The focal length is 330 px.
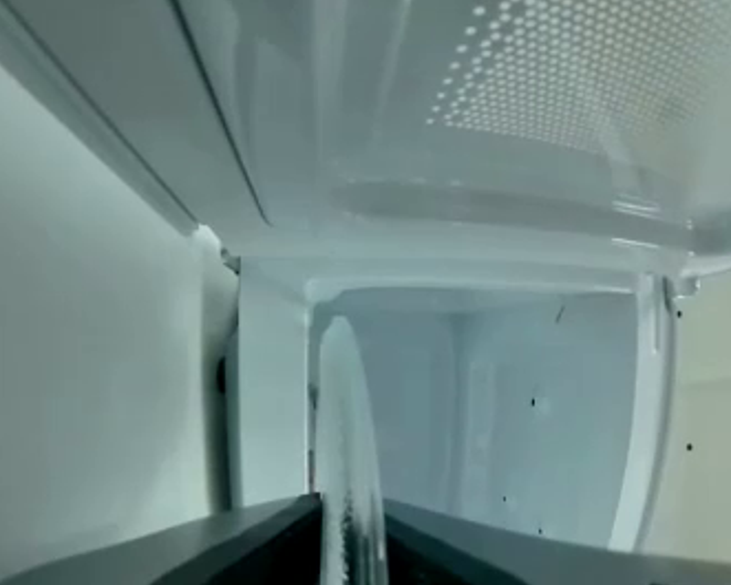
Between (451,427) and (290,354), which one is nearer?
(290,354)

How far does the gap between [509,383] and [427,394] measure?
0.102 metres

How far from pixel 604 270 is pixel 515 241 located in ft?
0.221

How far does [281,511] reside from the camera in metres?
0.085

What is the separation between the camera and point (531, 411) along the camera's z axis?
0.851 feet

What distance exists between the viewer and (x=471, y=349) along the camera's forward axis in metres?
0.356

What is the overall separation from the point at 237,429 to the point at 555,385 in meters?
0.218

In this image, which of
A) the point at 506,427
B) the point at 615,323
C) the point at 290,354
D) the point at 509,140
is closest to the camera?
the point at 509,140

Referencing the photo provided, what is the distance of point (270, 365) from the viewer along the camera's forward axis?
0.127 m

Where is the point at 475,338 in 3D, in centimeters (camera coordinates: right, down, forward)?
(12.0, 4.9, 35.1)

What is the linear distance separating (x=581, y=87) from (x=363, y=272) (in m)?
0.091

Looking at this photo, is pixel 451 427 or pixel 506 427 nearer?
pixel 506 427

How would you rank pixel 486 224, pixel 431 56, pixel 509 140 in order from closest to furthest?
pixel 431 56 < pixel 509 140 < pixel 486 224

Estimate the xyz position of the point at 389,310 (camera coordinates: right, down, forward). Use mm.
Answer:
(28, 20, 374)

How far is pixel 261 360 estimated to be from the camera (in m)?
0.127

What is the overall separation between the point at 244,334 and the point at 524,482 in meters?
0.268

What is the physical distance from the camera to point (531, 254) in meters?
0.124

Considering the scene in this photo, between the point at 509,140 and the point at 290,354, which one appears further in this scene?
the point at 290,354

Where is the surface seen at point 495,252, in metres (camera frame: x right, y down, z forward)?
(0.048, -0.015, 0.121)

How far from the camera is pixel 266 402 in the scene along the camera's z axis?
0.126 meters

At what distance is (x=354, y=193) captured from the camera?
87 millimetres

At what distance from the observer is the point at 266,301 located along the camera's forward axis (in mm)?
128

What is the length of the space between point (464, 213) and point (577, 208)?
3.8cm
